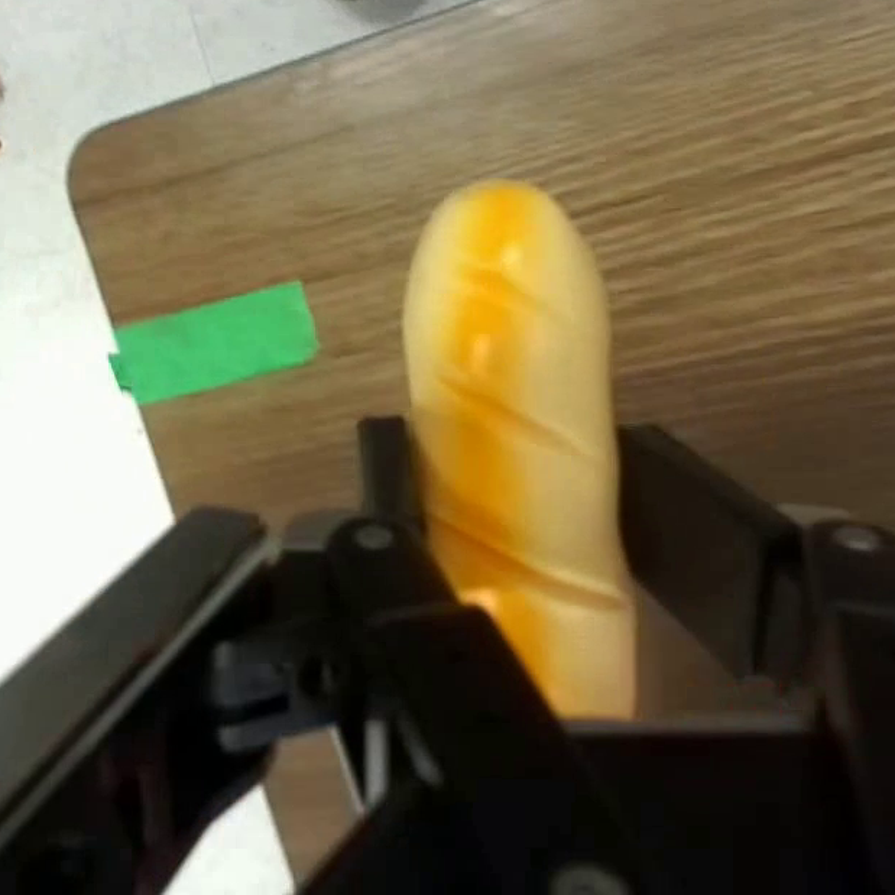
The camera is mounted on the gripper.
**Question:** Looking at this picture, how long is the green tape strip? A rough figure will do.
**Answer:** 6 centimetres

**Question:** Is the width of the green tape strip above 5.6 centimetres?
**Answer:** no

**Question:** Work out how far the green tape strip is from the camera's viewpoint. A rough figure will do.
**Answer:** 31 centimetres

